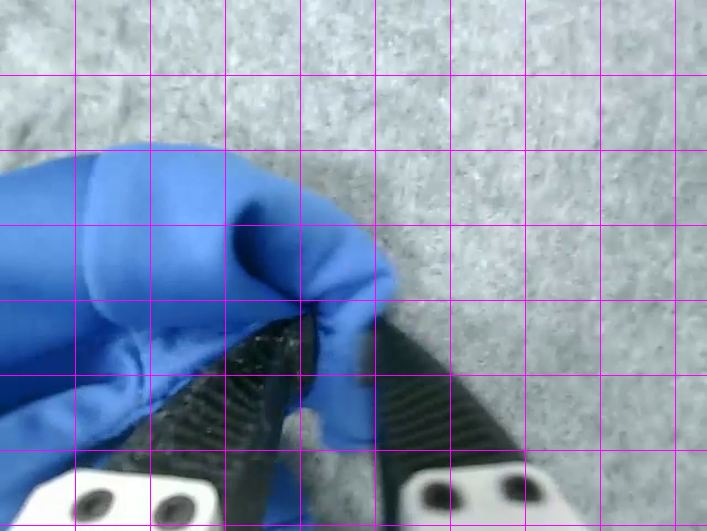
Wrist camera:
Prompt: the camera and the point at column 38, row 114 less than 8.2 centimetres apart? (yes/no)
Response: No.

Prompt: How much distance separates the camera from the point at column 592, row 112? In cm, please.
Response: 12.6 centimetres.

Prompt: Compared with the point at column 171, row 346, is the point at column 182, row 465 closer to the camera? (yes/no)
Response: Yes.

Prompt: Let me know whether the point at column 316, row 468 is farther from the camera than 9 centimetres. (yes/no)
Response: Yes.

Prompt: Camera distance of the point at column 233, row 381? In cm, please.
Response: 10.4 centimetres.

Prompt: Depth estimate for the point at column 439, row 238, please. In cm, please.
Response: 13.2 centimetres.

